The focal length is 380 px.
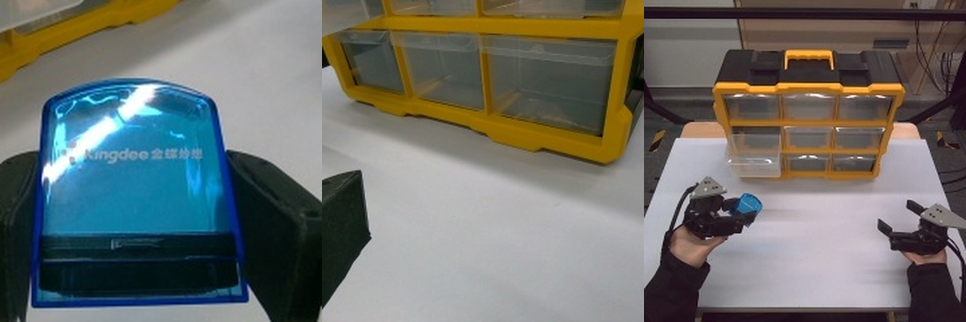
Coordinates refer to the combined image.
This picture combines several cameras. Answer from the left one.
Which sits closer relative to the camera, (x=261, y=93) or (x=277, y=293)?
(x=277, y=293)

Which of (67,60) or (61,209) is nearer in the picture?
(61,209)

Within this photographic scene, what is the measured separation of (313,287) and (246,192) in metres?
0.024

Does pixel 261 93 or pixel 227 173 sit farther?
pixel 261 93

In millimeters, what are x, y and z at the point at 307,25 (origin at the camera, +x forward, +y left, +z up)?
(438, -153, 146)

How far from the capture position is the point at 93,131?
95 millimetres

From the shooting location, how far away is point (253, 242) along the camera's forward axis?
0.090 metres

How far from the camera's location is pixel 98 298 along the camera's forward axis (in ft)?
0.260

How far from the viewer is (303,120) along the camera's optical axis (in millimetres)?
352

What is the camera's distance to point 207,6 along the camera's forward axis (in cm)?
41.5

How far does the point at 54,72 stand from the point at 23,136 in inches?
2.84

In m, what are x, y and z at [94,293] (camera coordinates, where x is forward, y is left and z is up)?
(0.079, 0.014, -0.028)

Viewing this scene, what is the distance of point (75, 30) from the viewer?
317 millimetres

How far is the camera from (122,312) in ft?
0.724

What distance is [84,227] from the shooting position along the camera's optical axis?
0.084m

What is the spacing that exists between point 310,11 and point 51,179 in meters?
0.449

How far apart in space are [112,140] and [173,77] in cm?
25.6

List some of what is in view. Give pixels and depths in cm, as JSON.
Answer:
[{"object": "translucent blue plastic stamp-like block", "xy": [136, 188], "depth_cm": 9.0}]
